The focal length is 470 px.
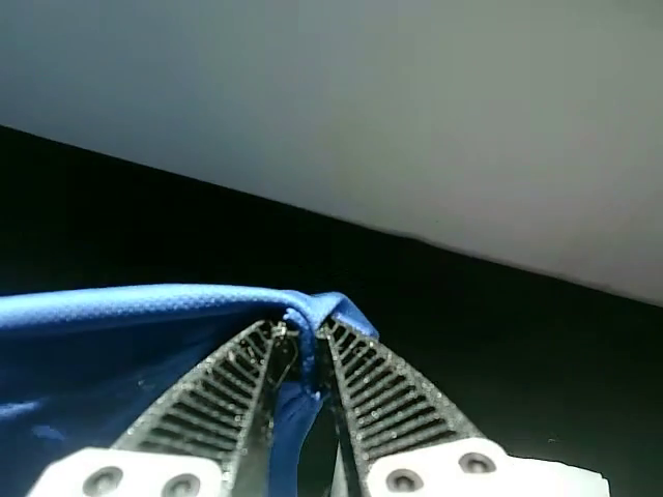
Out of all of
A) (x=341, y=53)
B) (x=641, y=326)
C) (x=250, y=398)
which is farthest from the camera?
(x=641, y=326)

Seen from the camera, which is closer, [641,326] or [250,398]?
[250,398]

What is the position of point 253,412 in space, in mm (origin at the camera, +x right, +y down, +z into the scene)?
(-15, 34, 93)

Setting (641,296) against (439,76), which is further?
(641,296)

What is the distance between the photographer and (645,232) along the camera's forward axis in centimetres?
38.1

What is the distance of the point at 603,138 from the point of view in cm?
32.7

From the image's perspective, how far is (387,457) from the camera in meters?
0.082

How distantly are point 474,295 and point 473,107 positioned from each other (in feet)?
0.500

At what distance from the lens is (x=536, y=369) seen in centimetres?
35.4

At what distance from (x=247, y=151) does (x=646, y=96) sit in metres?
0.281

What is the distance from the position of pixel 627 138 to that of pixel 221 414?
0.341 m

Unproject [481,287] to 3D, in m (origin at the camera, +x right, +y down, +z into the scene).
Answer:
(0.129, 0.037, 0.395)

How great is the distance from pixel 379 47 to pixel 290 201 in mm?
153

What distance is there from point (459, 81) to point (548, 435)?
9.71 inches

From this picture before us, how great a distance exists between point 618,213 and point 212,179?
1.084ft

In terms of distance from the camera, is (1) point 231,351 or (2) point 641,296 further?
(2) point 641,296

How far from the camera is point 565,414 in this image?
33.5 cm

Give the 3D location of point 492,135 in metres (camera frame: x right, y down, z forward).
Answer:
(0.118, -0.077, 0.337)

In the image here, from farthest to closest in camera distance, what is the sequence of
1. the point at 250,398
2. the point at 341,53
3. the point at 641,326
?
the point at 641,326 → the point at 341,53 → the point at 250,398

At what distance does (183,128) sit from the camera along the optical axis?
0.371 metres

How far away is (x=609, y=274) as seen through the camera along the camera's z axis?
1.384ft

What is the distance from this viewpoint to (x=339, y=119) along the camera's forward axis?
0.346 m

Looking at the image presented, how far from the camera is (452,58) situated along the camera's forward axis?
303 mm
